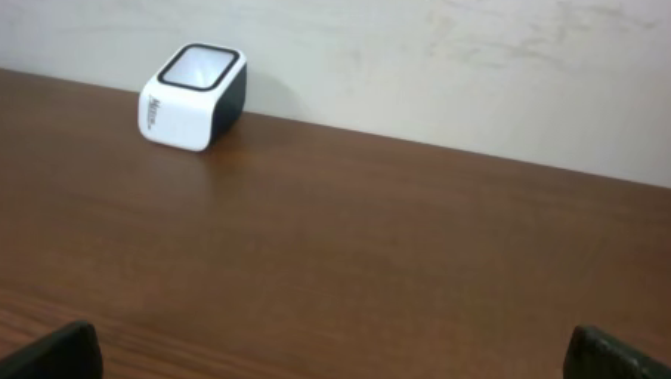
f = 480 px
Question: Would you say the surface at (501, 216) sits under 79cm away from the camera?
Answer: Yes.

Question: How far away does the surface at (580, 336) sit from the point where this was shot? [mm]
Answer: 92

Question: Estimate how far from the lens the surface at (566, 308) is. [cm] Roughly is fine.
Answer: 38

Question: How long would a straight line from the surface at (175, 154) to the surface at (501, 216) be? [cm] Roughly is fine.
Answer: 35

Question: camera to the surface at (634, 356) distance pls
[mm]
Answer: 78

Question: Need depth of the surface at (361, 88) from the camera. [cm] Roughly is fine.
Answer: 61

